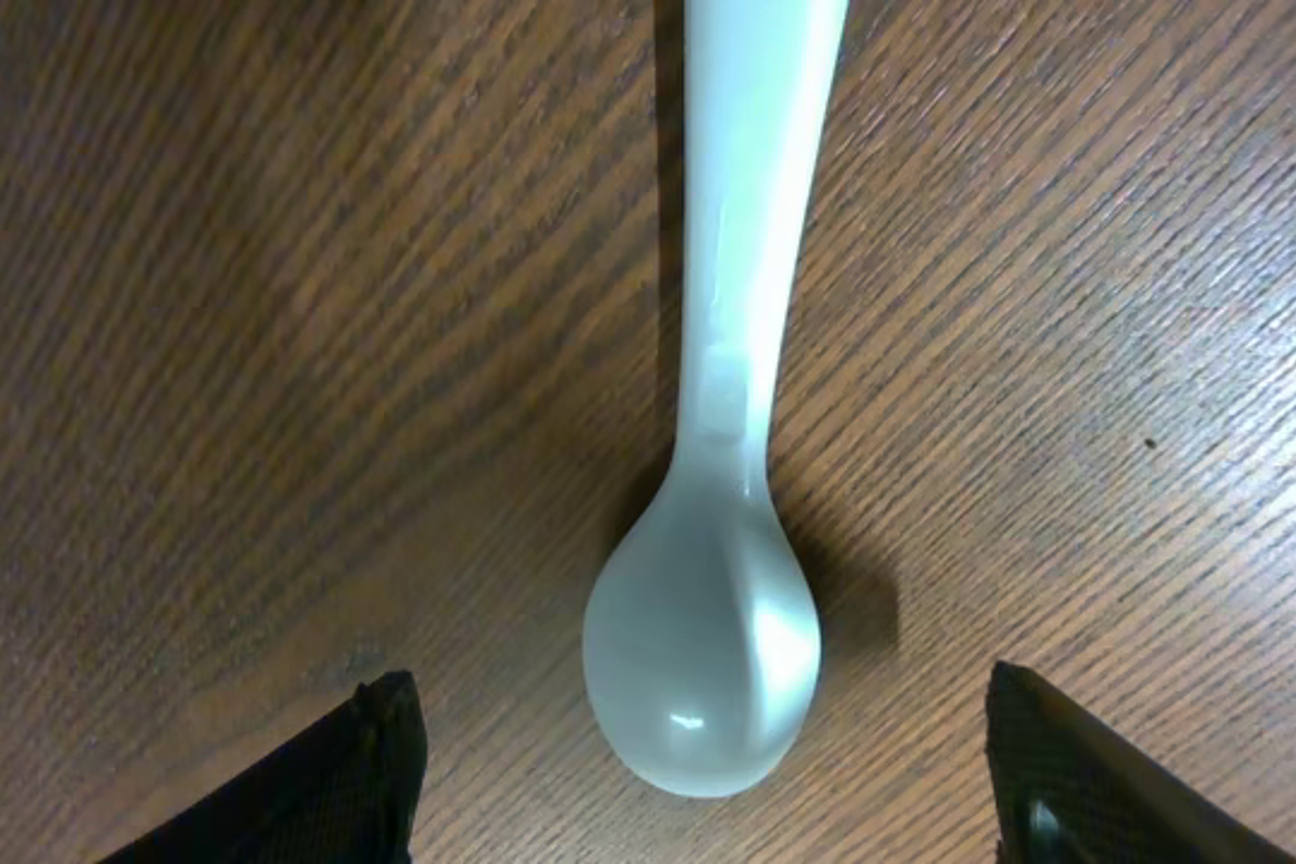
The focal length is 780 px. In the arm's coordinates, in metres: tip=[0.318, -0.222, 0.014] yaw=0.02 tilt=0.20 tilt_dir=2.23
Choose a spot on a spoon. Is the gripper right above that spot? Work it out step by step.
Spoon: pixel (699, 615)
Spot straight below the gripper: (694, 660)
Gap right in the image ≈ 0.001 m
Gap up in the image ≈ 0.006 m
Image right, in the arm's axes = (cos(yaw), sin(yaw)) = (cos(0.02), sin(0.02)) = (1.000, 0.020)
Image up, in the arm's axes = (-sin(yaw), cos(yaw)) = (-0.020, 1.000)
Move = gap right * image right + gap up * image up = 0.001 * (1.000, 0.020) + 0.006 * (-0.020, 1.000) = (0.001, 0.006) m
Target = tip + move = (0.318, -0.222) + (0.001, 0.006) = (0.319, -0.216) m
Distance to move = sqrt(0.001^2 + 0.006^2) = 0.006 m
Lined up (within 0.02 m)? 0.006 < 0.02, so yes
